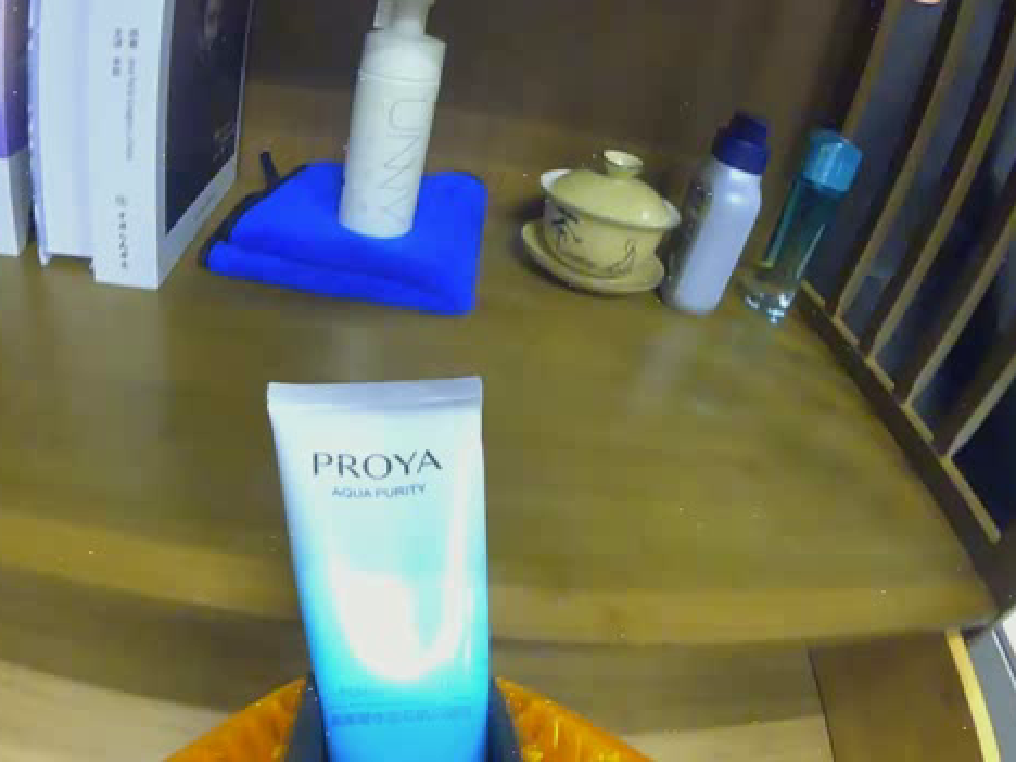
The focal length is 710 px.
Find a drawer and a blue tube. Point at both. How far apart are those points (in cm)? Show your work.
Drawer: pixel (18, 708), depth ~ 25.2 cm
Blue tube: pixel (385, 604), depth ~ 12.0 cm
Difference across the image ~ 20.6 cm
Depth difference = 25.2 - 12.0 = 13.2 cm
Straight-line distance = sqrt(difference across the image**2 + depth difference**2) = sqrt(20.6**2 + 13.2**2) = 24.5 cm
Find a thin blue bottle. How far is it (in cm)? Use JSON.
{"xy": [806, 222], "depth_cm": 37.8}
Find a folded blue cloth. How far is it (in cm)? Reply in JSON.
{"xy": [352, 244], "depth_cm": 35.6}
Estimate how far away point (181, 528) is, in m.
0.22
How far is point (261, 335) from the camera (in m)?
0.32
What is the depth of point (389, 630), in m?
0.12
